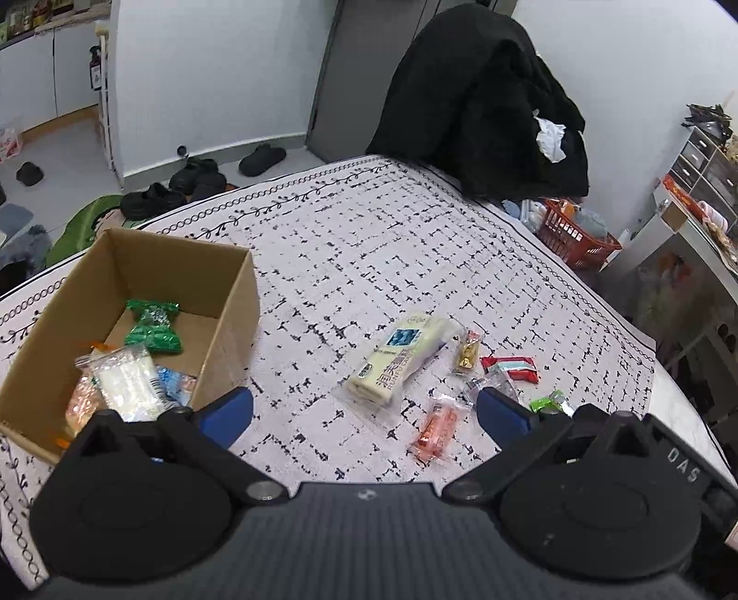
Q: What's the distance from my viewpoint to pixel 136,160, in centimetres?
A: It's about 101.2 centimetres away.
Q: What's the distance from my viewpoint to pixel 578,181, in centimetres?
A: It's about 63.2 centimetres away.
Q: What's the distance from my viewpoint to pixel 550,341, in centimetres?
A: It's about 39.6 centimetres away.
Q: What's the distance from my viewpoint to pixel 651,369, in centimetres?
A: It's about 39.9 centimetres away.
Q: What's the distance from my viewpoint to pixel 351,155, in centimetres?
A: It's about 139.8 centimetres away.
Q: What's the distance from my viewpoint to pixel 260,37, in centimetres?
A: It's about 97.9 centimetres away.
